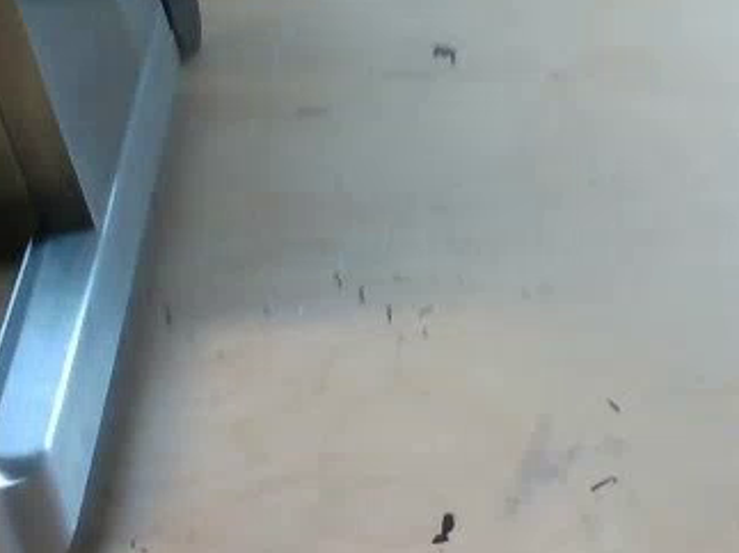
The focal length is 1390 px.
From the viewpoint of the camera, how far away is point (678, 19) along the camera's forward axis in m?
0.686

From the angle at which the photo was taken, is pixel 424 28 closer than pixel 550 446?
No

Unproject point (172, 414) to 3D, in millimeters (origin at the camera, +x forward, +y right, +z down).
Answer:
(518, -73, 51)

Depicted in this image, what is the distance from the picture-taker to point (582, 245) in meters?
0.563

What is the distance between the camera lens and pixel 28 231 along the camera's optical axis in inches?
20.48

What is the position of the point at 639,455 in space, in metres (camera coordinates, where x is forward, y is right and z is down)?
(0.473, 0.092, 0.061)

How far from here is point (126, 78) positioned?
593 mm

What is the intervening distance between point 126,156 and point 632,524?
253 millimetres

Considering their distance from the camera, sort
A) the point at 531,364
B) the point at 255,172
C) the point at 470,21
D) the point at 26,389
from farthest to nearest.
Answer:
the point at 470,21 > the point at 255,172 > the point at 531,364 > the point at 26,389

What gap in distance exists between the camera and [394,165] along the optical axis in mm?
622

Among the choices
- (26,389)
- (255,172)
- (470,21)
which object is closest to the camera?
(26,389)

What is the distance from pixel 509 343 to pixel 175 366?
12.8 centimetres

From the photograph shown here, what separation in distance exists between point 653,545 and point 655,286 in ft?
0.422

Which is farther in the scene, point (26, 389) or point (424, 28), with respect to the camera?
point (424, 28)

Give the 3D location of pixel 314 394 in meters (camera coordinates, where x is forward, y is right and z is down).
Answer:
(0.517, -0.020, 0.044)

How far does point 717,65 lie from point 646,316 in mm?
177

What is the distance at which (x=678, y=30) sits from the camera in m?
0.678

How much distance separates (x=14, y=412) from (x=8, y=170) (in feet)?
0.333

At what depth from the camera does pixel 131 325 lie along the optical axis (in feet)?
1.838

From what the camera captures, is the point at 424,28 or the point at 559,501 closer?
the point at 559,501

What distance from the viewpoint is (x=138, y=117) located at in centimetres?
59.2

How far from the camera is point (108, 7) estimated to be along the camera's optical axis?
0.581m

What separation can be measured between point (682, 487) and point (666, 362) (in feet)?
0.200
